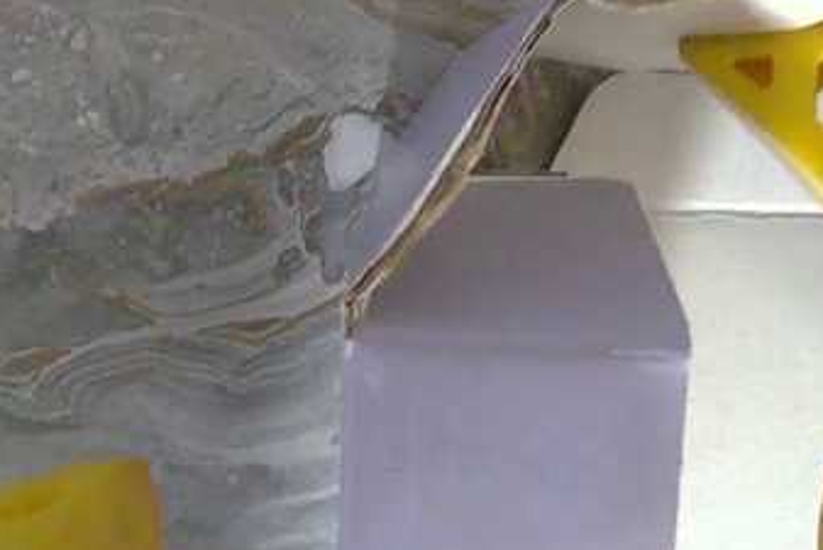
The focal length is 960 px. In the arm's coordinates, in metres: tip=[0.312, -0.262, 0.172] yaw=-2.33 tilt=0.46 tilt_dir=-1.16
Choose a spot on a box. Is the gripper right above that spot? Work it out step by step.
Box: at (511, 519)
Where the gripper would land: (462, 462)
Gap right in the picture ≈ 0.005 m
Gap up in the picture ≈ -0.007 m
Picture right, in the arm's axes = (cos(yaw), sin(yaw)) = (cos(-2.33), sin(-2.33)) = (-0.688, -0.725)
Picture up, in the arm's axes = (-sin(yaw), cos(yaw)) = (0.725, -0.688)
Move = gap right × picture right + gap up × picture up = 0.005 × (-0.688, -0.725) + (-0.007) × (0.725, -0.688) = (-0.009, 0.001) m
Target = tip + move = (0.312, -0.262) + (-0.009, 0.001) = (0.303, -0.261) m
Length of the move = √((-0.009)² + 0.001²) = 0.009 m
Lined up (within 0.02 m)? 0.009 < 0.02, so yes
